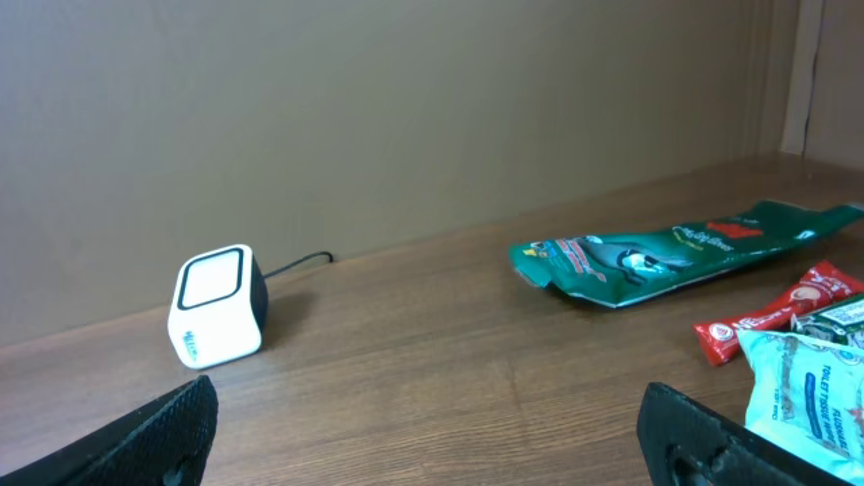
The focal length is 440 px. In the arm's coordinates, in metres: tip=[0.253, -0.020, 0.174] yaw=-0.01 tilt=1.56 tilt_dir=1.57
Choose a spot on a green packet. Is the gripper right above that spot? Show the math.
Green packet: at (616, 269)
Going straight down, the gripper lands: below the image
Gap right in the image ≈ 0.145 m
Gap up in the image ≈ 0.301 m
Image right, in the arm's axes = (cos(yaw), sin(yaw)) = (cos(-0.01), sin(-0.01)) = (1.000, -0.010)
Image up, in the arm's axes = (-sin(yaw), cos(yaw)) = (0.010, 1.000)
Move = gap right * image right + gap up * image up = 0.145 * (1.000, -0.010) + 0.301 * (0.010, 1.000) = (0.148, 0.300) m
Goal = tip + move = (0.253, -0.020) + (0.148, 0.300) = (0.401, 0.280) m
Length of the move = sqrt(0.148^2 + 0.300^2) = 0.335 m
Lined up (within 0.02 m)? 0.335 >= 0.02, so no
